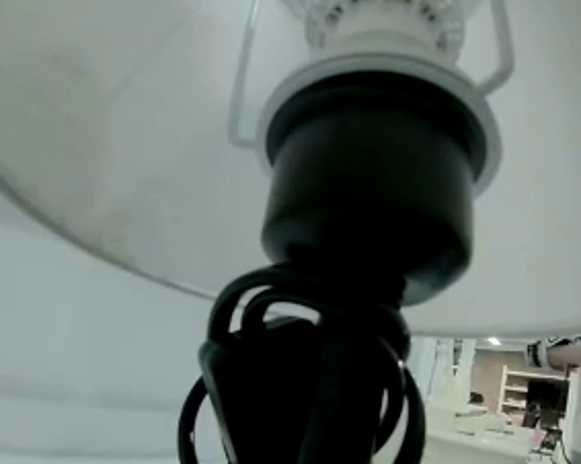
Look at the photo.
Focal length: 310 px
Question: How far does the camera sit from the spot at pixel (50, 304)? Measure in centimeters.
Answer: 32

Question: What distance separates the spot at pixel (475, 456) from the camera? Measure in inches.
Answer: 31

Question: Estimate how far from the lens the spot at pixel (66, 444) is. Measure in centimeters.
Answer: 27

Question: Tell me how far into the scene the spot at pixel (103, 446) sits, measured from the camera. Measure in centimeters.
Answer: 30

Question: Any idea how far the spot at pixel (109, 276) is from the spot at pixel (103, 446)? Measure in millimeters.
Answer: 229

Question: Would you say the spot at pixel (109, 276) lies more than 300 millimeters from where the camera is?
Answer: yes

